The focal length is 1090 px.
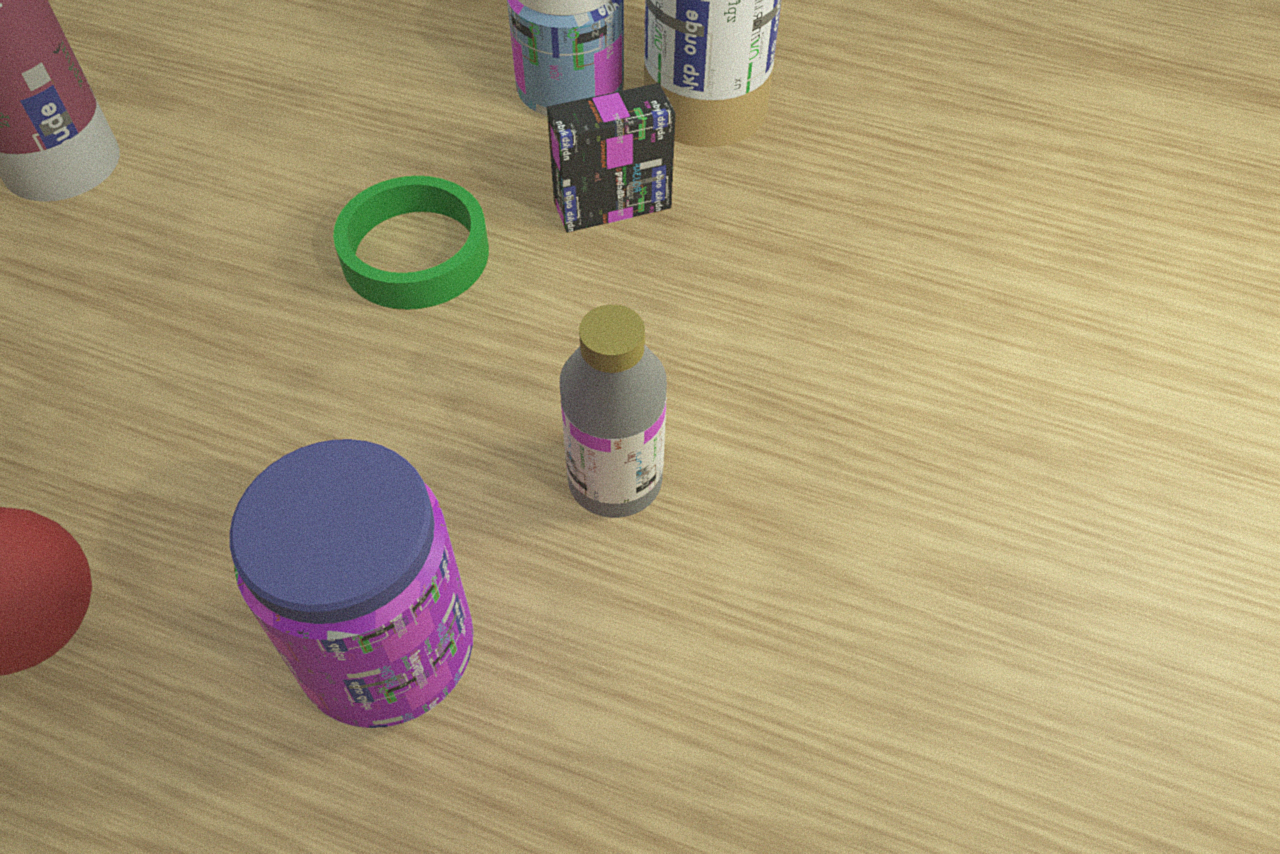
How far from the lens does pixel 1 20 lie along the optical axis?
2.039 feet

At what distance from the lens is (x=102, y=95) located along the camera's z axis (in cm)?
78.1

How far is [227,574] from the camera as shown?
563mm

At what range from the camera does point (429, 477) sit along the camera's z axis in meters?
0.598

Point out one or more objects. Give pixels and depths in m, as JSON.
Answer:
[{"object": "box", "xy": [612, 156], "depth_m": 0.666}]

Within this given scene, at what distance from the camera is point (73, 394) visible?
2.063ft

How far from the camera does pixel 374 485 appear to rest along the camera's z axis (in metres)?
0.447

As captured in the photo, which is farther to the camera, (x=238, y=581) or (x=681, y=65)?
(x=681, y=65)

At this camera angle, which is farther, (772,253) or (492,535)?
(772,253)

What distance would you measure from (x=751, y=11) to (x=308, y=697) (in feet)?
1.547

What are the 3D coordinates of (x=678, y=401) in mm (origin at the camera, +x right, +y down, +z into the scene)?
(22, -15, 629)

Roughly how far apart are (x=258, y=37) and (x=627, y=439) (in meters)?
0.505

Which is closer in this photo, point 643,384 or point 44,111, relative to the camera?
point 643,384

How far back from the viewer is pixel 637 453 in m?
0.539

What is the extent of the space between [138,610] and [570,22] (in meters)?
0.435

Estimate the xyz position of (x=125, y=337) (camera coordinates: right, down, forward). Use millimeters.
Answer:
(-307, -53, 653)

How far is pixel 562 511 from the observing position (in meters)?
0.587

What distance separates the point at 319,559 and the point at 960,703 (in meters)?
0.308
